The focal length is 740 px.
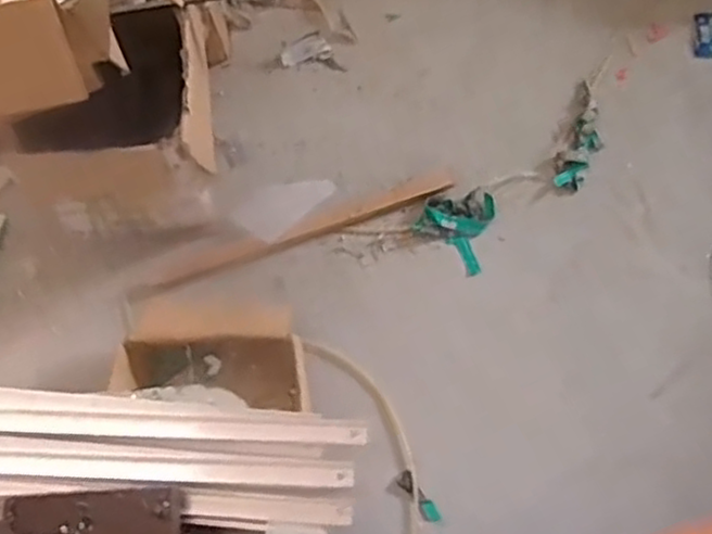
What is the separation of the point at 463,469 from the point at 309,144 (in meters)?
0.770

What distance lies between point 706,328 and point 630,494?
0.381 m

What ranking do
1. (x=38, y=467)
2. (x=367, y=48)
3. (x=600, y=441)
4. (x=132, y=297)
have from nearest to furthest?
(x=38, y=467) < (x=600, y=441) < (x=132, y=297) < (x=367, y=48)

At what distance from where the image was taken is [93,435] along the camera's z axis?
0.582m

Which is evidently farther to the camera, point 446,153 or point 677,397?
point 446,153

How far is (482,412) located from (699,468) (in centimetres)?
40.3

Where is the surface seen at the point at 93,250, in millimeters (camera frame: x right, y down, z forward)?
(-549, -35, 1551)

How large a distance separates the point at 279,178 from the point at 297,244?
161 millimetres

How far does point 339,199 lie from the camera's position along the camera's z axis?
1610mm

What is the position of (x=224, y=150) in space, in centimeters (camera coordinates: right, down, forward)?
(-29.3, -25.9, 164.6)

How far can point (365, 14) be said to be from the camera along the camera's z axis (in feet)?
5.798

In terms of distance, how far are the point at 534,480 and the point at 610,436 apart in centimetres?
16.8

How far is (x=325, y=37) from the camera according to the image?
67.81 inches

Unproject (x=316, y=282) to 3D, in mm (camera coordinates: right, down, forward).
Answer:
(-80, 32, 1503)

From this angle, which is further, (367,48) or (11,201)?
(367,48)

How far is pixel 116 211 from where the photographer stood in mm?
1504

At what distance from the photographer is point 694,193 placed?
159.7 centimetres

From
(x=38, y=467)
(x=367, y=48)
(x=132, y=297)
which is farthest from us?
(x=367, y=48)

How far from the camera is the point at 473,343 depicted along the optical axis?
4.849 feet

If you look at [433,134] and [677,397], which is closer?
[677,397]

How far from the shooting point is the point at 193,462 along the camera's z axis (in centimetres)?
56.7

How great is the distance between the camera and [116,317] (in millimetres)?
1619

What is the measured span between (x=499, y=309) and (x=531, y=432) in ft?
0.810
